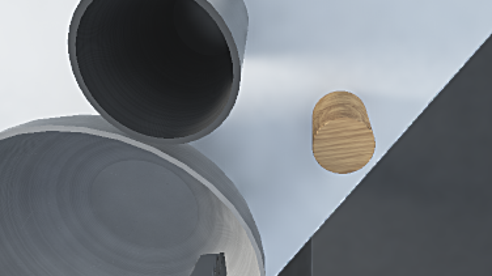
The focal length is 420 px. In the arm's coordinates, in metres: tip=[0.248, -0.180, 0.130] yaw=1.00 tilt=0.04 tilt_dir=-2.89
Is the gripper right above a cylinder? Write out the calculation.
Cylinder: pixel (342, 132)
Going straight down, the gripper lands at: (351, 134)
Error right in the image ≈ -0.005 m
Error up in the image ≈ 0.000 m
Image right, in the arm's axes = (cos(yaw), sin(yaw)) = (cos(1.00), sin(1.00)) = (0.540, 0.841)
Image up, in the arm's axes = (-sin(yaw), cos(yaw)) = (-0.841, 0.540)
Move = error right × image right + error up × image up = -0.005 × (0.540, 0.841) + 0.000 × (-0.841, 0.540) = (-0.003, -0.004) m
New position = tip + move = (0.248, -0.180) + (-0.003, -0.004) = (0.245, -0.184) m
Length of the move = √((-0.003)² + (-0.004)²) = 0.005 m
Lined up (within 0.02 m)? 0.005 < 0.02, so yes
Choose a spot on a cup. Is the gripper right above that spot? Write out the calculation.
Cup: pixel (160, 52)
Going straight down, the gripper lands at: (351, 134)
Error right in the image ≈ -0.105 m
Error up in the image ≈ 0.043 m
Image right, in the arm's axes = (cos(yaw), sin(yaw)) = (cos(1.00), sin(1.00)) = (0.540, 0.841)
Image up, in the arm's axes = (-sin(yaw), cos(yaw)) = (-0.841, 0.540)
Move = error right × image right + error up × image up = -0.105 × (0.540, 0.841) + 0.043 × (-0.841, 0.540) = (-0.093, -0.065) m
New position = tip + move = (0.248, -0.180) + (-0.093, -0.065) = (0.155, -0.245) m
Length of the move = √((-0.093)² + (-0.065)²) = 0.113 m
Lined up (within 0.02 m)? 0.113 ≥ 0.02, so no
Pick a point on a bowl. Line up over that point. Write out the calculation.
Bowl: pixel (100, 241)
Going straight down, the gripper lands at: (351, 134)
Error right in the image ≈ -0.190 m
Error up in the image ≈ -0.113 m
Image right, in the arm's axes = (cos(yaw), sin(yaw)) = (cos(1.00), sin(1.00)) = (0.540, 0.841)
Image up, in the arm's axes = (-sin(yaw), cos(yaw)) = (-0.841, 0.540)
Move = error right × image right + error up × image up = -0.190 × (0.540, 0.841) + (-0.113) × (-0.841, 0.540) = (-0.008, -0.221) m
New position = tip + move = (0.248, -0.180) + (-0.008, -0.221) = (0.240, -0.401) m
Length of the move = √((-0.008)² + (-0.221)²) = 0.221 m
Lined up before the move (within 0.02 m)? 0.221 ≥ 0.02, so no
